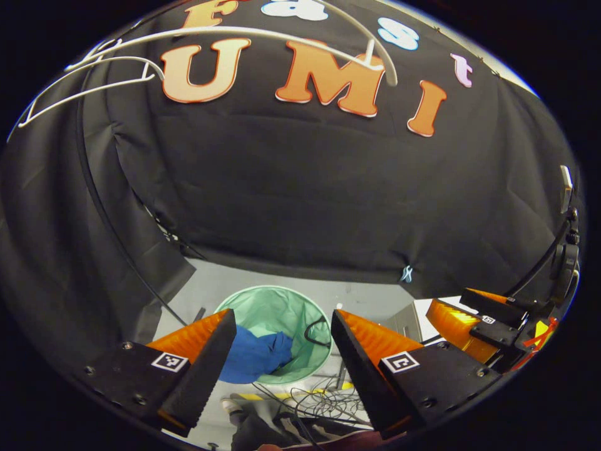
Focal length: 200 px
Question: So how far away from us is the spot at (141, 175) in this picture in mm? Roughly is fine. Leave out the unit.
Answer: 632

Question: So how far away from us is the spot at (216, 277) in this picture in mm? Roughly is fine. Leave out the unit.
Answer: 1056

Question: So how far away from us is the spot at (269, 250) in this picture in mm? Roughly is fine. Leave out the unit.
Answer: 1017

Question: So how far away from us is the spot at (427, 275) in this picture in mm? Roughly is fine. Leave out the unit.
Answer: 1072

Question: So how far away from us is the spot at (436, 133) in this picture in mm? Roughly is fine. Leave out the unit.
Answer: 525

